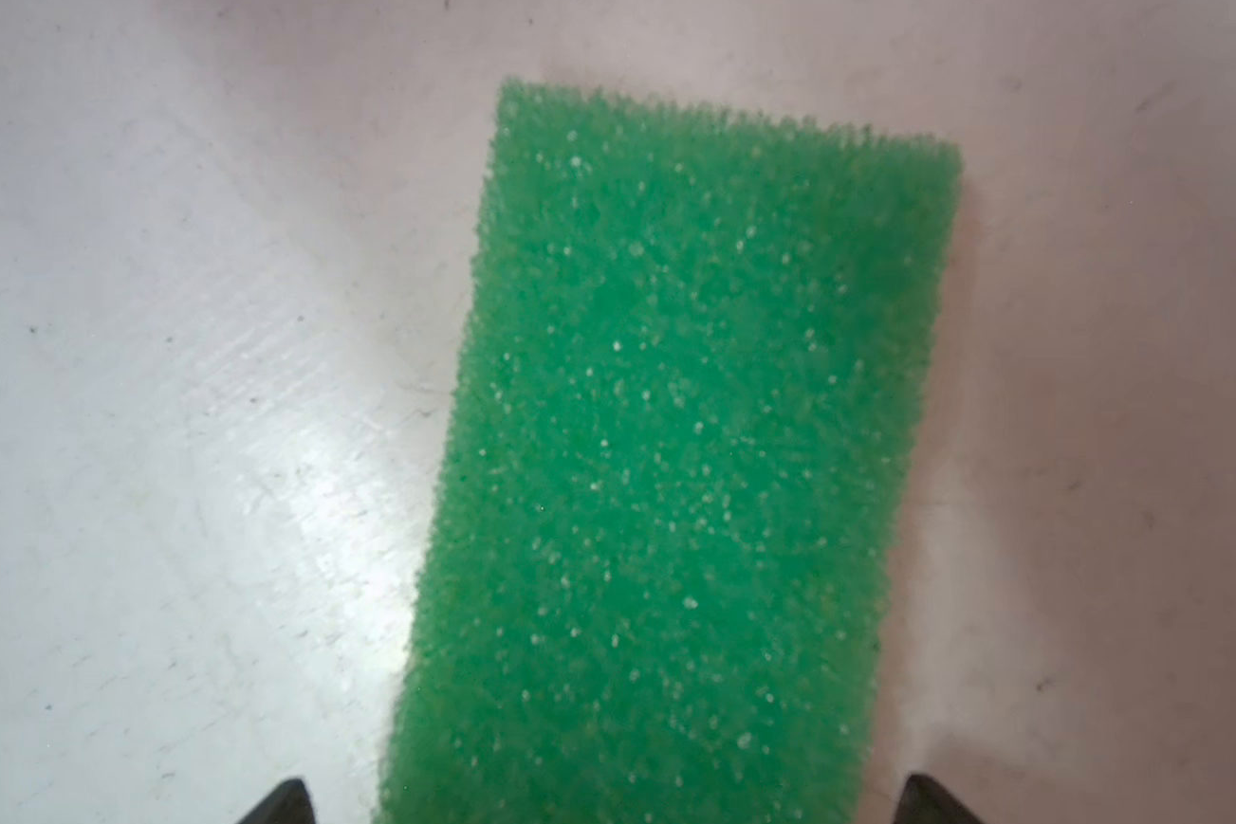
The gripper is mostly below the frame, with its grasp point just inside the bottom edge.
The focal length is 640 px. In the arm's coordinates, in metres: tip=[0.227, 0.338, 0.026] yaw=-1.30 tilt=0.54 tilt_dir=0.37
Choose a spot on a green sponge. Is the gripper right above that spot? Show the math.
Green sponge: at (634, 729)
Where the gripper would land: (609, 773)
Gap right in the image: about 0.005 m
Gap up in the image: about 0.007 m
Image right, in the arm's axes = (cos(yaw), sin(yaw)) = (cos(-1.30), sin(-1.30)) = (0.267, -0.964)
Image up, in the arm's axes = (-sin(yaw), cos(yaw)) = (0.964, 0.267)
Move = gap right * image right + gap up * image up = 0.005 * (0.267, -0.964) + 0.007 * (0.964, 0.267) = (0.008, -0.003) m
Goal = tip + move = (0.227, 0.338) + (0.008, -0.003) = (0.235, 0.335) m
Distance to move = sqrt(0.008^2 + (-0.003)^2) = 0.009 m
Lined up (within 0.02 m)? 0.009 < 0.02, so yes
